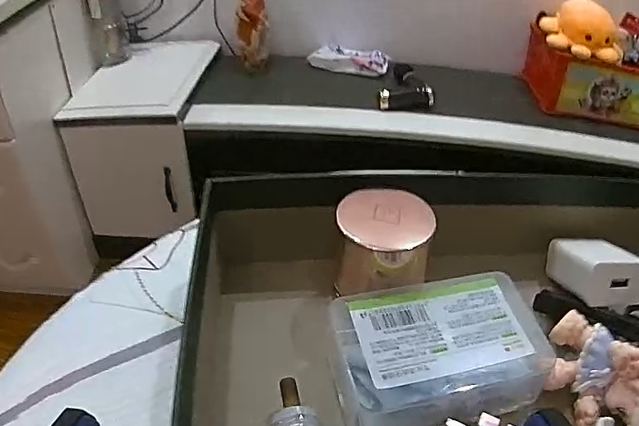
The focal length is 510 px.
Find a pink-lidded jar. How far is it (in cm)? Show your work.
Position in the image: (390, 228)
Opposite edges: (343, 242), (429, 243)
Size in the image = √((429 - 343)² + (243 - 242)²) = 86 px
True size ≈ 3.7 cm
Depth = focal length · true size / size in the image = 510 · 3.7 / 86 = 21.9 cm
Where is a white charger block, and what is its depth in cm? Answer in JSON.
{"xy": [599, 272], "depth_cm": 21.9}
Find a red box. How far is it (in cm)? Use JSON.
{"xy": [595, 90], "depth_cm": 99.2}
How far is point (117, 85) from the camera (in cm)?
105.4
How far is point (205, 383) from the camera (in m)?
0.20
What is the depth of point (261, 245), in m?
0.26
